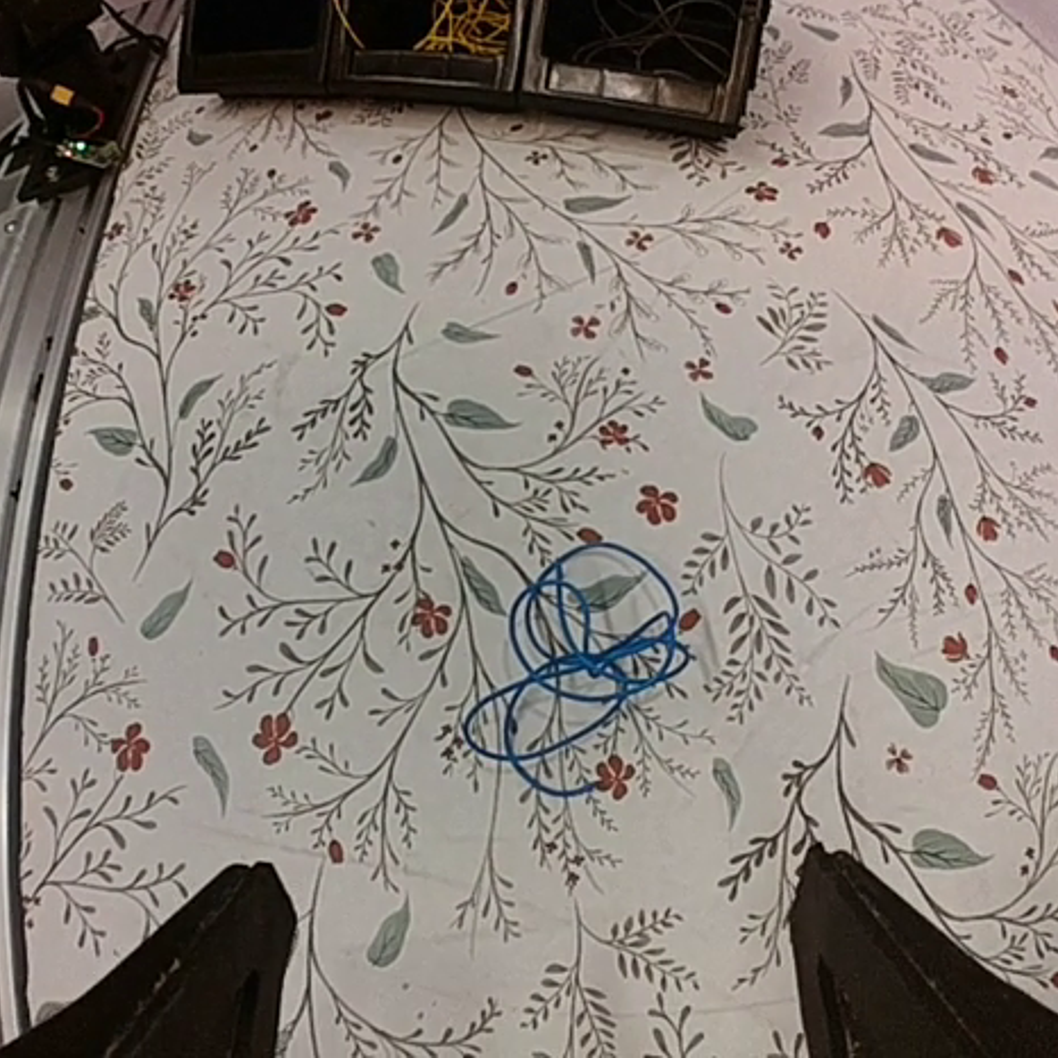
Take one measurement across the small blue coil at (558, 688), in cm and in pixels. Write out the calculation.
Actual span ≈ 9.0 cm
Opposite edges: (503, 762), (652, 565)
Span in the image = sqrt((652 - 503)^2 + (762 - 565)^2) = 247 px
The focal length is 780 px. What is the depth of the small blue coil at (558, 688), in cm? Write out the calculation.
Distance from the camera = focal length * actual span / span in the image = 780 * 9.0 / 247 = 28.4 cm
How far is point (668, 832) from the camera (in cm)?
24.1
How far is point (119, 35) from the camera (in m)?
0.555
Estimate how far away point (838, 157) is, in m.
0.386
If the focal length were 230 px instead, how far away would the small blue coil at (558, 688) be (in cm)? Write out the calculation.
Distance from the camera = focal length * actual span / span in the image = 230 * 9.0 / 247 = 8.4 cm
